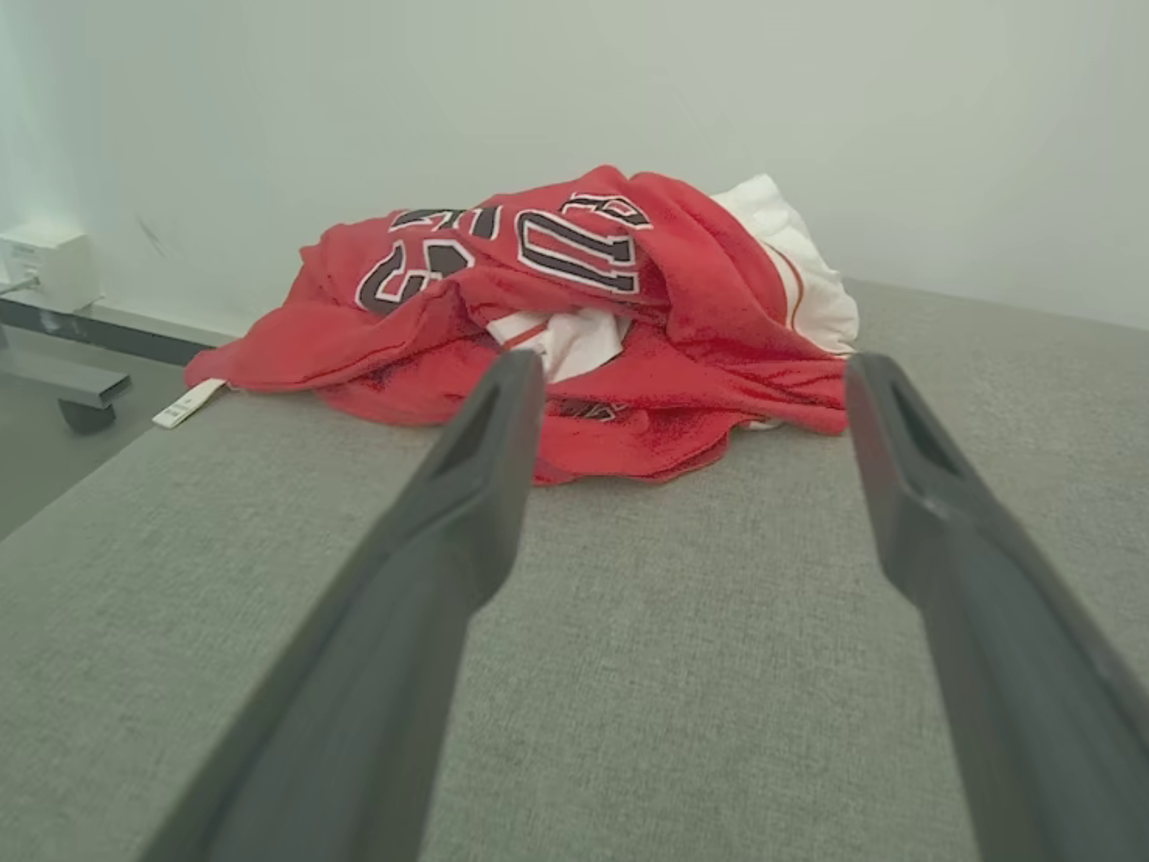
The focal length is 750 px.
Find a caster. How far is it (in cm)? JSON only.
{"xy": [92, 418], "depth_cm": 74.4}
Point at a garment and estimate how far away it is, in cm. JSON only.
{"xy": [604, 305], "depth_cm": 31.8}
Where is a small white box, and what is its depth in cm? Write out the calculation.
Pixel: (47, 261)
Edges: (39, 223), (66, 313)
Span in the image = √((66 − 39)² + (313 − 223)²) = 94 px
Real span ≈ 10.7 cm
Depth = focal length × real span ÷ span in the image = 750 × 10.7 ÷ 94 = 85.4 cm
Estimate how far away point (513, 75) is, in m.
0.668
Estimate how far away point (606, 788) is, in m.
0.203
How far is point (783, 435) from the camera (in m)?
0.322
